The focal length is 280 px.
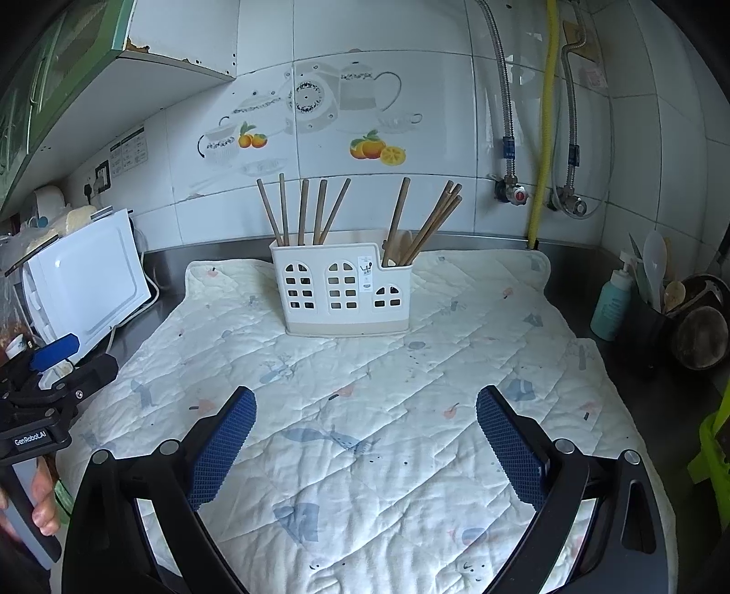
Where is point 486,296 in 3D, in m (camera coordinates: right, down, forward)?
(0.234, -0.028, 0.502)

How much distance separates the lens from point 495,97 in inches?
14.13

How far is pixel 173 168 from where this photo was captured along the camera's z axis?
18.79 inches

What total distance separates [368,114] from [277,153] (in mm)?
188

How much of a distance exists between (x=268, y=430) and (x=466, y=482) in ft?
0.685

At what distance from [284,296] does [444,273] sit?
29.3cm

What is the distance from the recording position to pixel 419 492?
206mm

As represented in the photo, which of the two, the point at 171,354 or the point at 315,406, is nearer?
the point at 315,406

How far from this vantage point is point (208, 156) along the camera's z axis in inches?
18.28

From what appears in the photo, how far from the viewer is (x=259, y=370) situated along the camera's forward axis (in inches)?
14.01

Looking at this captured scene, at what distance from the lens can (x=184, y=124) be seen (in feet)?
1.385

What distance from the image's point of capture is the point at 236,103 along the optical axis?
1.330 ft

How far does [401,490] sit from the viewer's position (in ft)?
0.691

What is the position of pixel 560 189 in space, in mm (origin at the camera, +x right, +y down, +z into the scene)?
(377, -234, 407)

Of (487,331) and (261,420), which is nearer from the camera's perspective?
(261,420)

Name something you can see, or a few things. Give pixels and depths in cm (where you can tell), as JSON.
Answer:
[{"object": "chopsticks", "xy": [319, 212]}, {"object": "white holder", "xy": [340, 292], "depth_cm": 38.7}]

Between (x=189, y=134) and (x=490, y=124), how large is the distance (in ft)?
2.023

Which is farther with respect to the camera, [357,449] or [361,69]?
[361,69]
